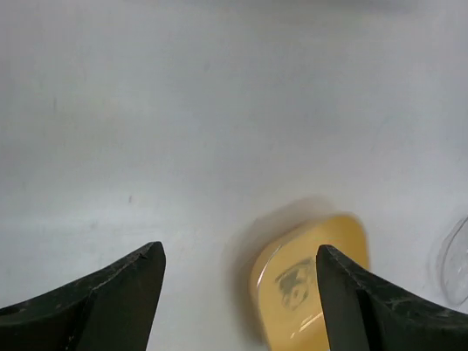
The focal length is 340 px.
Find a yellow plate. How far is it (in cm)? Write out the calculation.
Position in the image: (284, 281)
Edges: (269, 350), (337, 215)
Size in pixels = √((337 - 269)² + (350 - 215)²) = 151 px
Actual size ≈ 14.8 cm
Distance from the camera = focal length · actual size / size in pixels = 340 · 14.8 / 151 = 33.3 cm
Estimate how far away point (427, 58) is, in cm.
39.3
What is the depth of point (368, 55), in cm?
34.0
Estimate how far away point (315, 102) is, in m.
0.316
